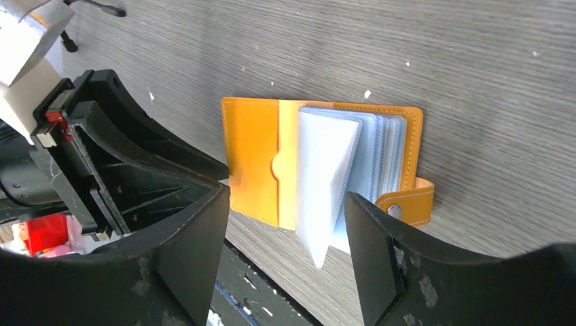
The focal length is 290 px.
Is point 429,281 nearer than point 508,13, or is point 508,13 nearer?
point 429,281

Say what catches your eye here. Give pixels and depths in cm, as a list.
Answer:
- holder (251, 157): 24.7 cm

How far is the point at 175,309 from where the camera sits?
85 mm

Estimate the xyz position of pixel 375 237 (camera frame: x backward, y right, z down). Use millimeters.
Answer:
(-96, 28, 24)

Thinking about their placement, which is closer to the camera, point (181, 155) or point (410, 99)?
point (410, 99)

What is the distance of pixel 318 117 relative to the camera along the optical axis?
18.4 cm

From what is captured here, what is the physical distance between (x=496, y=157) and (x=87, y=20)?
53.2 centimetres

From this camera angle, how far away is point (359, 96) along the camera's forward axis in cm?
18.8

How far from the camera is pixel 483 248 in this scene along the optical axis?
16.1 centimetres

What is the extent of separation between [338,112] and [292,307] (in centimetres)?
18.8

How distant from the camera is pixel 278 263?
27.0 cm

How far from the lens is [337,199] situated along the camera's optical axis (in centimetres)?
18.0

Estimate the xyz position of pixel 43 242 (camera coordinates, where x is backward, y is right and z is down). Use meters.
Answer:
(-0.718, -0.609, 0.194)

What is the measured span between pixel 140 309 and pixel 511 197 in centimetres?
16.9

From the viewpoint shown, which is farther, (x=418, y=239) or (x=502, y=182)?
(x=502, y=182)

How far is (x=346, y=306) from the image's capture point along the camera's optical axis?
22.9 cm

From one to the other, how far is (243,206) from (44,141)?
151 millimetres

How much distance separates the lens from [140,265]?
2.57 inches
